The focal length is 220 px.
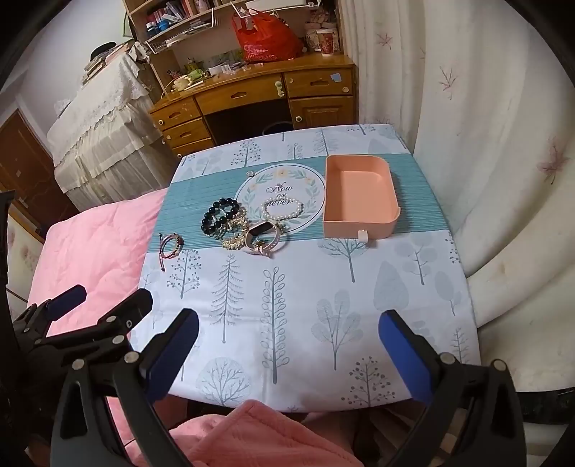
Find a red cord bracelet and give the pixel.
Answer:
[171,246]

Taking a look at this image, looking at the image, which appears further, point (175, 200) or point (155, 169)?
point (155, 169)

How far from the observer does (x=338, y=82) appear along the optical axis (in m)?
0.824

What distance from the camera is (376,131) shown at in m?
0.519

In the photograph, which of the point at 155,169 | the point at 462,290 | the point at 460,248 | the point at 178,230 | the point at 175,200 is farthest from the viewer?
the point at 155,169

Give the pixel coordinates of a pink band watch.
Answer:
(264, 239)

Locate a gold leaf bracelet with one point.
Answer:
(235,235)

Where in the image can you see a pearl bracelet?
[282, 209]

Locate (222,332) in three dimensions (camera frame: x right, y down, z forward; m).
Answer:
(-0.109, 0.141, 0.336)

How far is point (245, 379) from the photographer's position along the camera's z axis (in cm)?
29.3

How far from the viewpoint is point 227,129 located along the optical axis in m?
1.274

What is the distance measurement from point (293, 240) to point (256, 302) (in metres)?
0.127

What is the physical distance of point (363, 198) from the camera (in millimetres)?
413

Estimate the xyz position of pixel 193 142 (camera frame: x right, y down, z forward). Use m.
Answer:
(-0.598, -0.667, 1.184)

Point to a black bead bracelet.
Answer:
(220, 214)

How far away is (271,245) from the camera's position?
0.396 metres

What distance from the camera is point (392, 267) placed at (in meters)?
0.337

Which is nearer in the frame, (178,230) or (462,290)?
(462,290)

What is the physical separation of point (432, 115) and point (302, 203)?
0.336 meters

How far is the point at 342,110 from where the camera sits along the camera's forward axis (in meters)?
0.960

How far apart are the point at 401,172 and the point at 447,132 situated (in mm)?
157

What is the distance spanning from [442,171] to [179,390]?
653 mm

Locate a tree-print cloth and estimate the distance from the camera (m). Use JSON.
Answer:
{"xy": [323, 305], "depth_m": 0.330}
